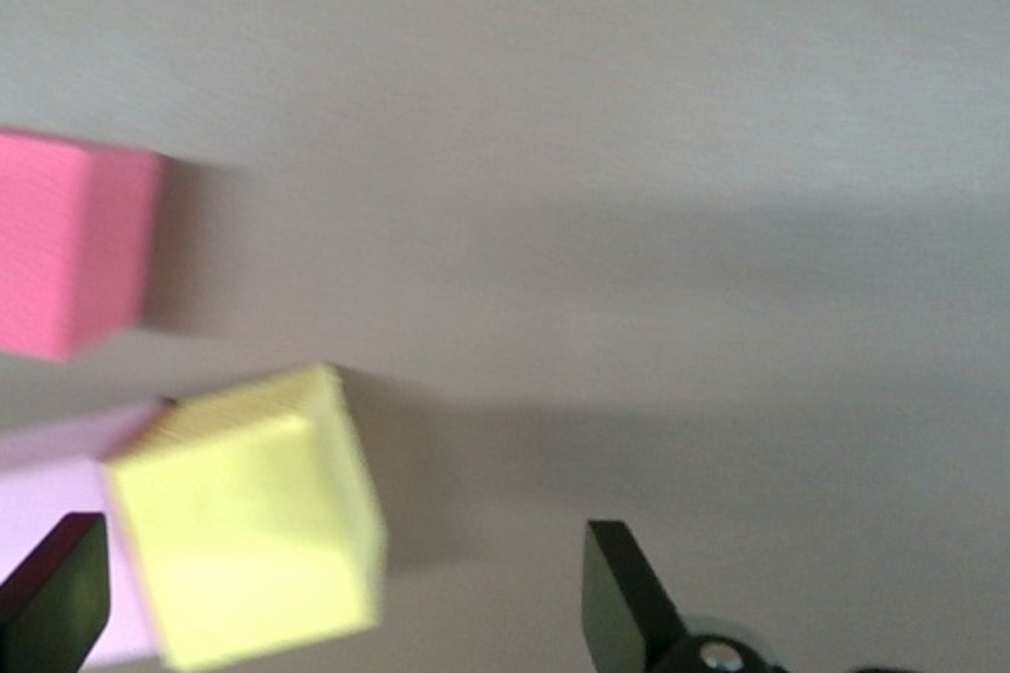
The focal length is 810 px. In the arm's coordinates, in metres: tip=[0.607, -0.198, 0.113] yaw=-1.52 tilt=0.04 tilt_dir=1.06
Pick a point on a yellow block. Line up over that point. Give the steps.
Yellow block: pixel (246, 515)
Where the gripper would land: (380, 411)
Gap right in the picture ≈ -0.035 m
Gap up in the picture ≈ -0.013 m
Picture right, in the arm's axes = (cos(yaw), sin(yaw)) = (cos(-1.52), sin(-1.52)) = (0.051, -0.999)
Picture up, in the arm's axes = (-sin(yaw), cos(yaw)) = (0.999, 0.051)
Move = gap right × picture right + gap up × picture up = -0.035 × (0.051, -0.999) + (-0.013) × (0.999, 0.051) = (-0.015, 0.034) m
Goal = tip + move = (0.607, -0.198) + (-0.015, 0.034) = (0.592, -0.164) m
Length of the move = √((-0.015)² + 0.034²) = 0.037 m
Lined up to begin with (within 0.02 m)? 0.037 ≥ 0.02, so no
